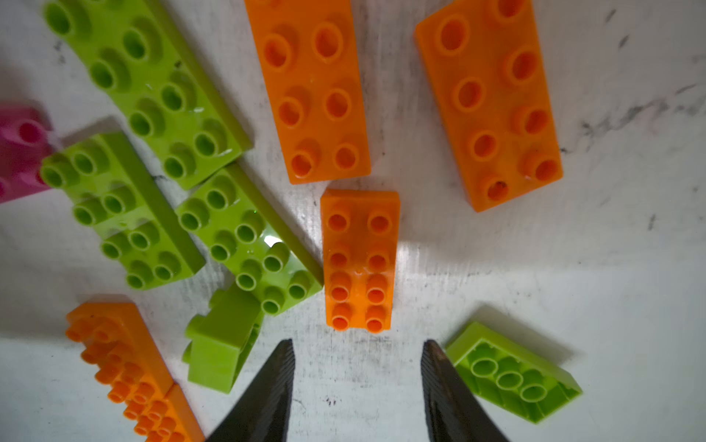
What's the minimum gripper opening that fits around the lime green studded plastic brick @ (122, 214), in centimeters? Approx. 3.4 cm
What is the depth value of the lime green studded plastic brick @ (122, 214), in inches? Approx. 4.0 in
